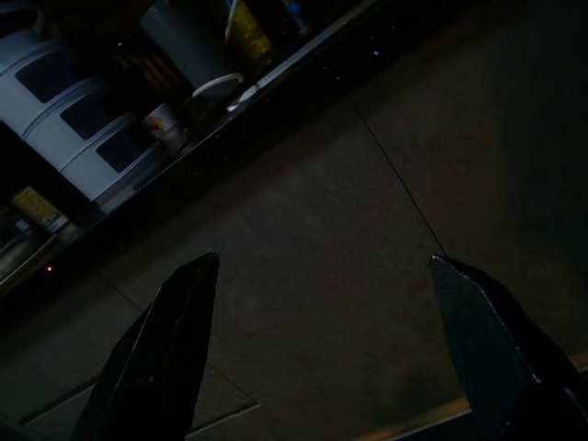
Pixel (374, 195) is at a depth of 0.537 metres.
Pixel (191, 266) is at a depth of 0.097 metres.
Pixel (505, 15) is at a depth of 0.434 metres.
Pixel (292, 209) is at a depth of 0.543 metres.
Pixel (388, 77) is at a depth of 0.465 metres.
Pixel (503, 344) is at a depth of 0.075 metres.
